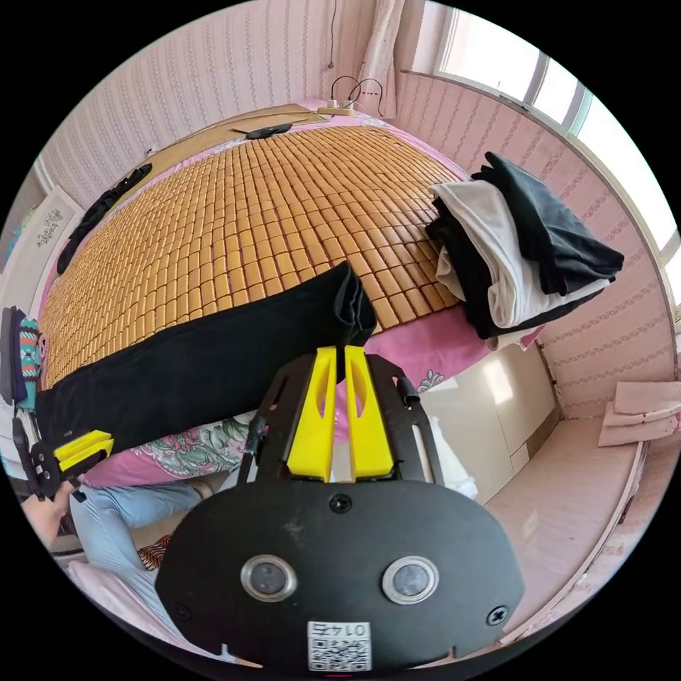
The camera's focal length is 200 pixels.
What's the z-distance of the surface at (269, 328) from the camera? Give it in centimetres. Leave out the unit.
22.4
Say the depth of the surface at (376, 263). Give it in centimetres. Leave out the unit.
26.3
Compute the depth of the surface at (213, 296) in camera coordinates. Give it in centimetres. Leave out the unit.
24.2
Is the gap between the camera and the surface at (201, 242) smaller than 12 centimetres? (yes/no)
No
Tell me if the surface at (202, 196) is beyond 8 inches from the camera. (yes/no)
Yes
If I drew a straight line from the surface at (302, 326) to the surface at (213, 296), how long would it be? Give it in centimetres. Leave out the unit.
14.5
